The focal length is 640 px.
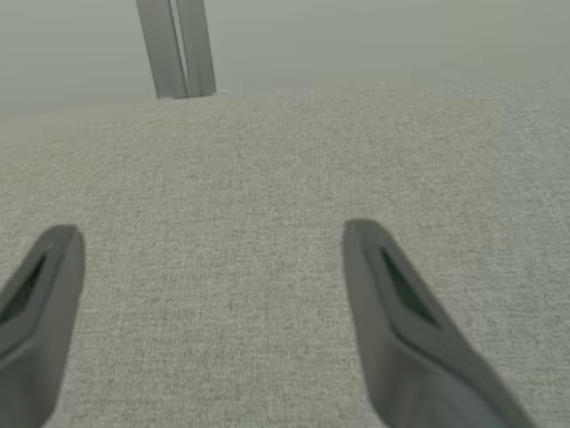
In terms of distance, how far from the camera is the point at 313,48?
0.738m

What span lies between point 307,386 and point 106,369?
76 millimetres

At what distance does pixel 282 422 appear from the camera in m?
0.223

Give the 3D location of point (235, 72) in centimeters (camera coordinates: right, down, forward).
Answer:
(-5.8, -16.7, 75.5)

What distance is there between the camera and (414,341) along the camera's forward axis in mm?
86

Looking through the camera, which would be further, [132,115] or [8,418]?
[132,115]

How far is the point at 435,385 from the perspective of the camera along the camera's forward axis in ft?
0.267

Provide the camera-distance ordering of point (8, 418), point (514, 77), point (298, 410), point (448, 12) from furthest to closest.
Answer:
point (448, 12)
point (514, 77)
point (298, 410)
point (8, 418)

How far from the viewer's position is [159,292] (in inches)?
10.80

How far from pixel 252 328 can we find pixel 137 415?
56 mm

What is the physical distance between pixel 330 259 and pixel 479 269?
6.0 cm

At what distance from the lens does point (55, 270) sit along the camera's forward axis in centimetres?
9.2

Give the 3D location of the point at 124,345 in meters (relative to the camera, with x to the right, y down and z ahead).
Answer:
(-0.063, 0.052, 0.252)

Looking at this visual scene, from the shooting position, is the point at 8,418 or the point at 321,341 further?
the point at 321,341

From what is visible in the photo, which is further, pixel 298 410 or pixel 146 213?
pixel 146 213

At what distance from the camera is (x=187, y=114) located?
435mm

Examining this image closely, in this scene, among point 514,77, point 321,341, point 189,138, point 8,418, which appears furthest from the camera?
point 514,77

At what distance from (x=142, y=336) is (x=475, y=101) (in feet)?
0.849

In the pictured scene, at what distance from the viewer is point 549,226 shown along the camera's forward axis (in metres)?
0.300

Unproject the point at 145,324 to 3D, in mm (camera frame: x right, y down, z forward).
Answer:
(-57, 45, 261)

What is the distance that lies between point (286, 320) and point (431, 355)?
6.97 inches

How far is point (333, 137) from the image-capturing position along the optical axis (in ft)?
1.247

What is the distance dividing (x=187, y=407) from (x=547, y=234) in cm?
17.1
